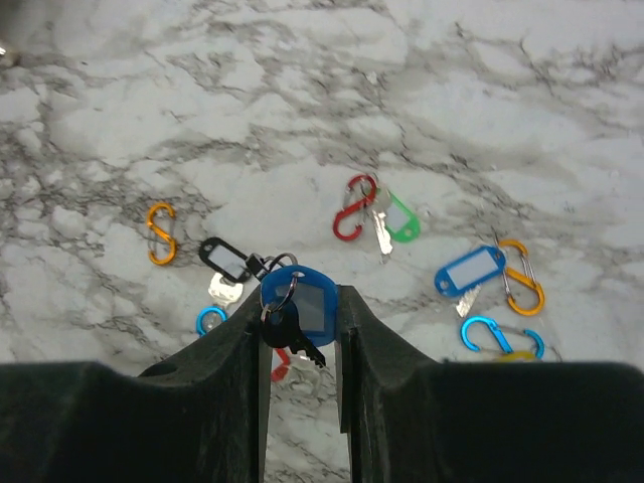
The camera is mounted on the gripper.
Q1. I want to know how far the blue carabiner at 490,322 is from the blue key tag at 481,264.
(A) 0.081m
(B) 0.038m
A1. (B) 0.038m

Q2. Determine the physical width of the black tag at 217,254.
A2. 0.021m

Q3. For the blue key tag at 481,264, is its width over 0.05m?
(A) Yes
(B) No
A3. (B) No

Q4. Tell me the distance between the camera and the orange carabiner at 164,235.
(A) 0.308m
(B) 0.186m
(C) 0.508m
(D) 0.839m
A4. (A) 0.308m

